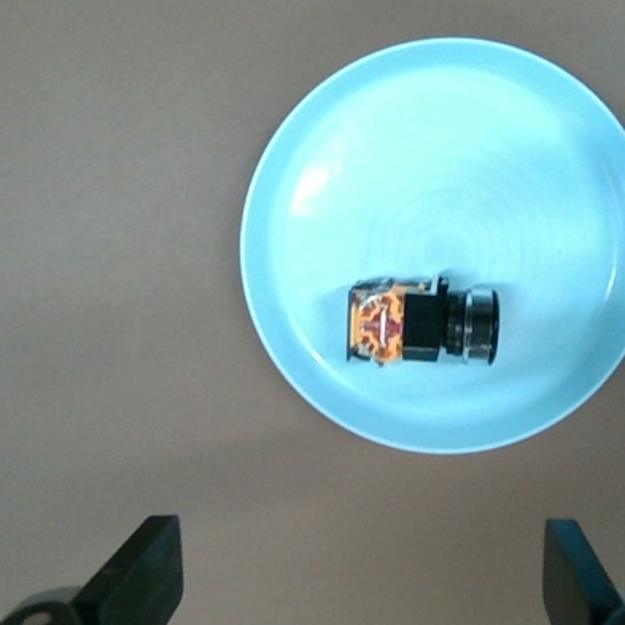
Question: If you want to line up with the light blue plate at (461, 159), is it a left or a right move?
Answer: Right.

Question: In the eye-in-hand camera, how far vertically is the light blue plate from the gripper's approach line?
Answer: Up by 5 inches.

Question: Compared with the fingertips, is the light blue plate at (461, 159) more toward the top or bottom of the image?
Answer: Top.

